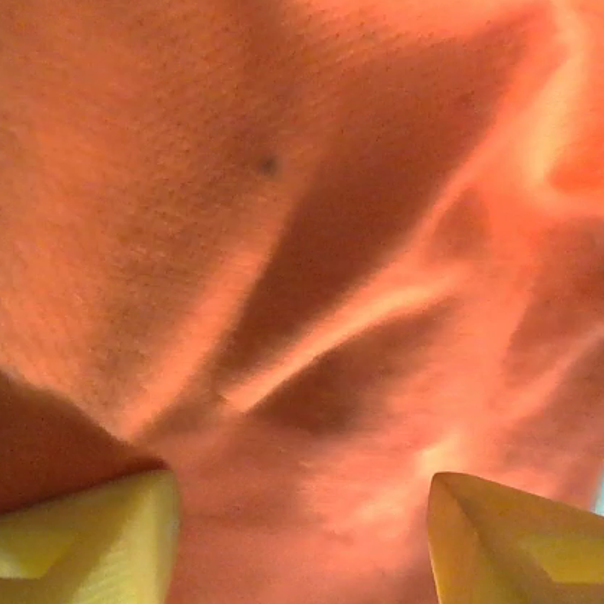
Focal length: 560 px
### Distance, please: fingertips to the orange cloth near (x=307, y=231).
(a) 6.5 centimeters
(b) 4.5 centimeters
b

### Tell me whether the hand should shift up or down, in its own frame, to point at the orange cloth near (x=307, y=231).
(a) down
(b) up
b

